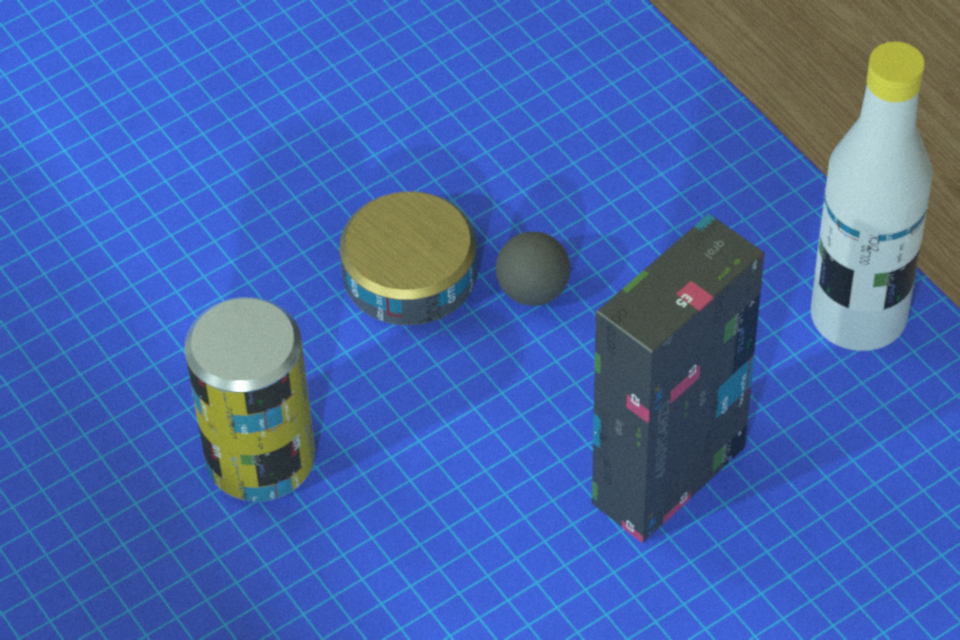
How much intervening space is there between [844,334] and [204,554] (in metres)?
0.410

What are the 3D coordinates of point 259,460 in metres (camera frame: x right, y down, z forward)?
(-0.128, 0.081, 1.592)

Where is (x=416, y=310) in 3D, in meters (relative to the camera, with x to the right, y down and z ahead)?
(-0.039, -0.006, 1.690)

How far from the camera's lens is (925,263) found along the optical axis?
263.0 centimetres

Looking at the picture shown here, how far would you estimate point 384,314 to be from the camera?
5.568 feet

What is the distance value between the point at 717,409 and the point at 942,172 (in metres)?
1.181

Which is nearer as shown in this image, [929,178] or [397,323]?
[929,178]

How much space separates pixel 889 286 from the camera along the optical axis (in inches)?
64.50

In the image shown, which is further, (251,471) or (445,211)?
(445,211)

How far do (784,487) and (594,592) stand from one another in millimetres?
134

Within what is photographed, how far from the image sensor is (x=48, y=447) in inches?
65.28

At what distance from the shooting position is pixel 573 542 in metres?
1.610

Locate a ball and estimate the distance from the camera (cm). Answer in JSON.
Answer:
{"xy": [533, 268], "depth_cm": 167.9}

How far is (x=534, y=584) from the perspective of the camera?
1.594 m

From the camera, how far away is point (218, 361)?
5.062 ft

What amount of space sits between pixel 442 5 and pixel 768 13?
101.7cm

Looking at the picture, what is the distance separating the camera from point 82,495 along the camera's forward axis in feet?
5.371
